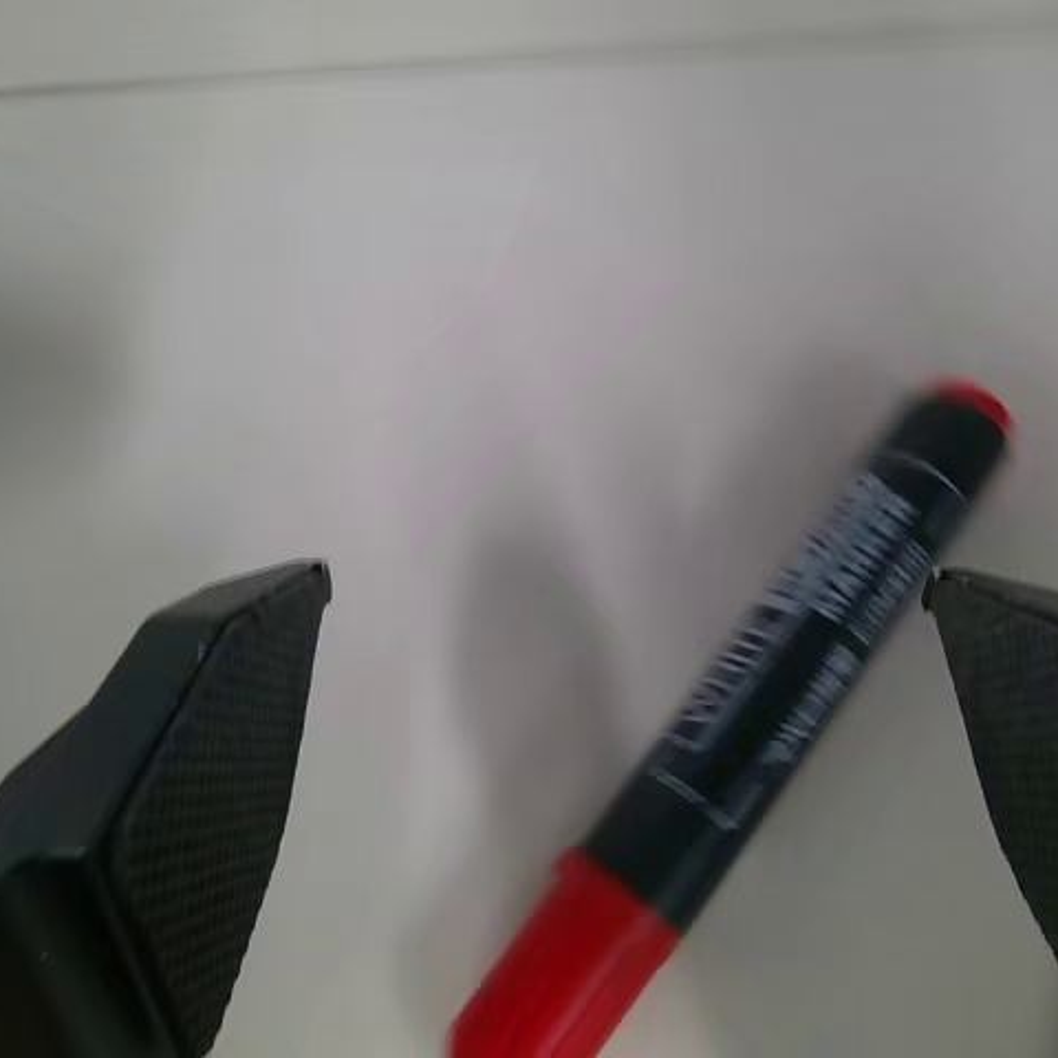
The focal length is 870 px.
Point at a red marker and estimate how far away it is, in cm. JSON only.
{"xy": [635, 882], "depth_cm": 11.2}
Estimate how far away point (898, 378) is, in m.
0.15
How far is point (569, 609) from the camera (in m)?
0.14
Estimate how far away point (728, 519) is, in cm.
14.5
